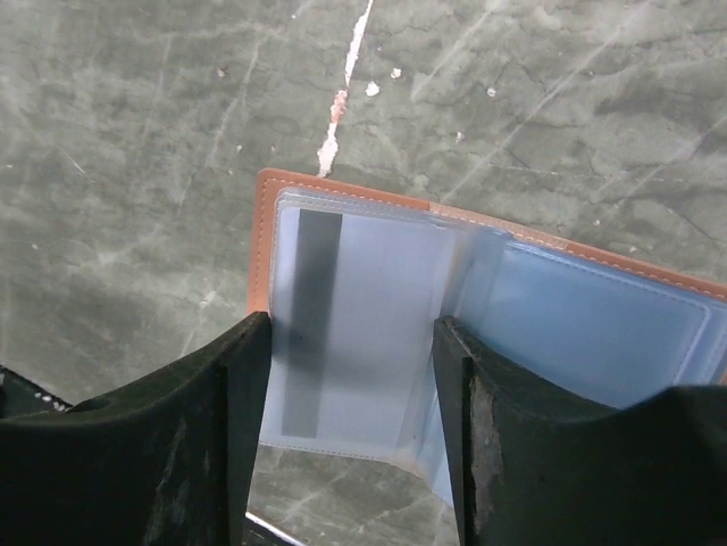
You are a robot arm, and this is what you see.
**In this image, is the spot at (131, 65) over 4 in away from the camera?**
yes

**Which has the larger depth value, the spot at (332, 156) or the spot at (418, 510)?**
the spot at (418, 510)

**Judge whether the spot at (370, 397) lies more than 4 in away from the camera.**
yes

**Tell me if the spot at (357, 454) is farther away than the spot at (404, 243).**
yes

**Find the real distance, not the image one, between the spot at (130, 503) and the spot at (131, 65). Roughly is fine.**
around 6 in

